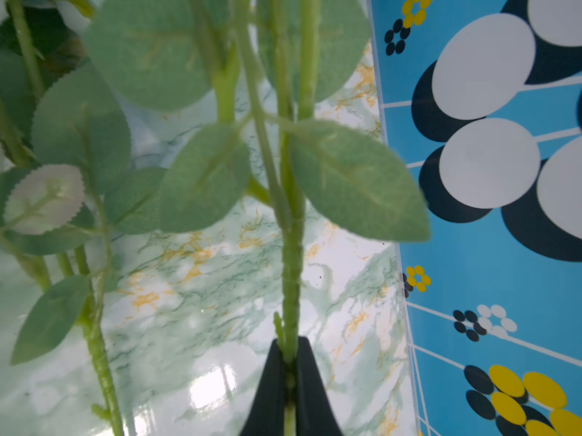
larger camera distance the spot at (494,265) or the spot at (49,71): the spot at (494,265)
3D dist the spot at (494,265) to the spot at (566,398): 118 mm
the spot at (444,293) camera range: 307 mm
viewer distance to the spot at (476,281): 276 mm
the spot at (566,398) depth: 233 mm
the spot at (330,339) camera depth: 225 mm
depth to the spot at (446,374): 324 mm
